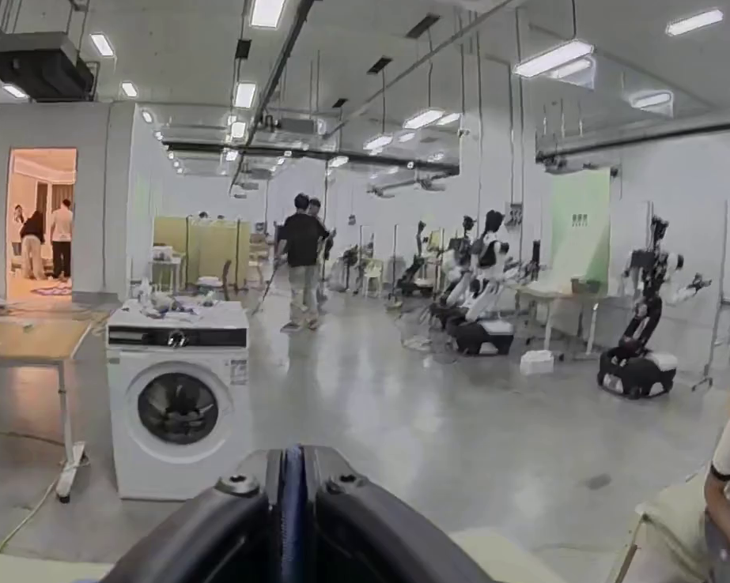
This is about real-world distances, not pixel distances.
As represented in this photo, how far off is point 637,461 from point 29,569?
290.2 cm

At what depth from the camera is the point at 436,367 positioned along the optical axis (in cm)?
429.7

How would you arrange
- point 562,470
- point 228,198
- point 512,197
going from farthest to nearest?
1. point 228,198
2. point 512,197
3. point 562,470

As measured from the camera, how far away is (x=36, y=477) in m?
1.67

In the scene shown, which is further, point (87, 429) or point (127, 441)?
point (87, 429)

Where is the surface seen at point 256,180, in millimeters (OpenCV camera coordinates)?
(-2016, -2089, 8092)

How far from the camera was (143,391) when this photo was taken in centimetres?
170.5

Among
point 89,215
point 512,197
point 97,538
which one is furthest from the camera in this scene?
point 512,197

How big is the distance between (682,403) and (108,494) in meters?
4.15

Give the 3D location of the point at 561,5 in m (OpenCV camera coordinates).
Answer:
(3.505, -4.695, 6.200)

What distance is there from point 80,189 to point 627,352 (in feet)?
23.15

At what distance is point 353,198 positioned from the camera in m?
8.41

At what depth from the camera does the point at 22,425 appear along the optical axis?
211.5 cm

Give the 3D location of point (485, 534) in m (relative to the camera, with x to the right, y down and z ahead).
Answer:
(0.297, 0.572, 0.954)

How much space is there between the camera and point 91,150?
551.5cm

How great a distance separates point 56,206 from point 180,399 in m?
5.69

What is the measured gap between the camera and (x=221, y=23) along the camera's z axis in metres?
7.01

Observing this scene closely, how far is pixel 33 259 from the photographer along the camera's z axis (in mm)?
5601

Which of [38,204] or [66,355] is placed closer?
[66,355]

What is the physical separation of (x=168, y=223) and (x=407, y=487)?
6440 mm

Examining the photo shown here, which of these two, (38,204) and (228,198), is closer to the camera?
(38,204)

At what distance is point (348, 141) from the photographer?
8796 millimetres

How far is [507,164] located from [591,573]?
648.6cm
